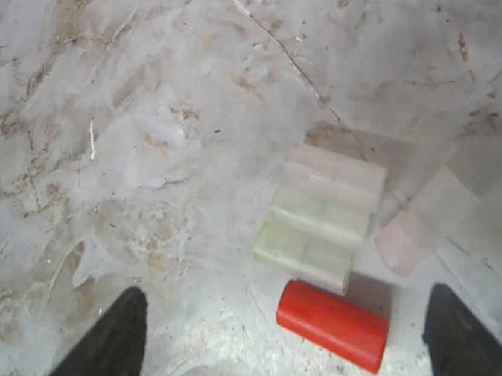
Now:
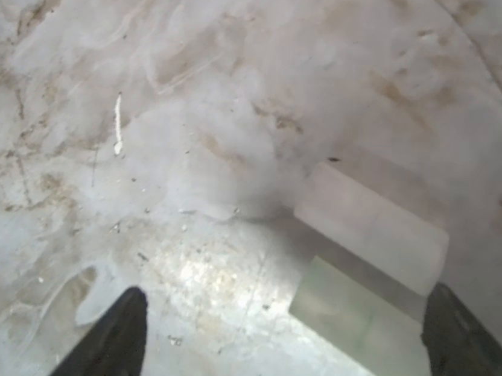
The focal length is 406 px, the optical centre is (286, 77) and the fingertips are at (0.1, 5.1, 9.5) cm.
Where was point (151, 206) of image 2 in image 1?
[115, 189]
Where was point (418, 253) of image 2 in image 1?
[268, 179]
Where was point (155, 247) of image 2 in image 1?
[120, 217]
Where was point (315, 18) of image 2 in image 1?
[198, 48]
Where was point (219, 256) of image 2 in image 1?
[159, 212]
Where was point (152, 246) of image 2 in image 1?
[118, 216]
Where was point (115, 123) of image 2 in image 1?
[90, 138]
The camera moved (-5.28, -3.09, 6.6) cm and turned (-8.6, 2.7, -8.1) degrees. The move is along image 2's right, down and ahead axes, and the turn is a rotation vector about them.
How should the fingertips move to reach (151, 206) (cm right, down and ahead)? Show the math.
Match in image 1: (115, 189)
Lens distortion: small
Without the rotation = (115, 189) rotated by (8.6, -2.7, 8.1) degrees = (87, 101)
Parallax in y = 101 − 206 = -105 px
Pixels from centre = 101 − 77 = 24 px
Depth = (focal length × move down − pixels from centre × move ahead) ÷ parallax = (406 × (-3.09) − 24 × 6.6) ÷ (-105) = (-1254.54 − 158.4) ÷ (-105) = -1412.94 ÷ (-105) = 13.5 cm
Right of the camera ≈ -4.5 cm
Down from the camera ≈ 4.0 cm
Offset = (right, down, depth) − fingertips = (-4.5, 4.0, 13.5) − (0.1, 5.1, 9.5) = (-4.6, -1.1, 4.0) cm
Is that point where the fingertips would close? no
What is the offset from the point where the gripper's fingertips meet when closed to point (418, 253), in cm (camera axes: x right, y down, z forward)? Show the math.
Match in image 1: (268, 179)
Lens distortion: small
Without the rotation = (268, 179) rotated by (8.6, -2.7, 8.1) degrees = (240, 112)
Parallax in x = 240 − 418 = -178 px
Pixels from centre = 240 − 286 = -46 px
Depth = (focal length × move right − pixels from centre × move ahead) ÷ parallax = (406 × (-5.28) − (-46) × 6.6) ÷ (-178) = (-2143.68 − (-303.6)) ÷ (-178) = -1840.08 ÷ (-178) = 10.3 cm
Right of the camera ≈ 3.3 cm
Down from the camera ≈ 4.2 cm
Offset = (right, down, depth) − fingertips = (3.3, 4.2, 10.3) − (0.1, 5.1, 9.5) = (3.2, -0.9, 0.8) cm
Is that point where the fingertips would close? maybe
